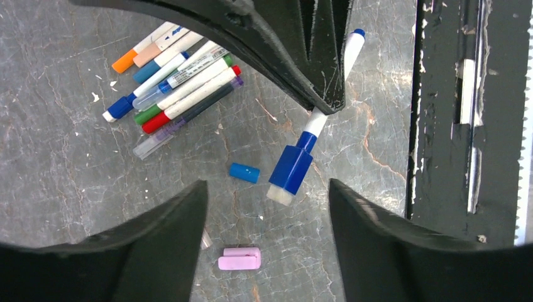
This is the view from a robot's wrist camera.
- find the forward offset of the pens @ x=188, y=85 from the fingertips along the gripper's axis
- 15.6 centimeters
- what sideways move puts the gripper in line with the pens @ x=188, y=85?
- Left by 8.3 centimeters
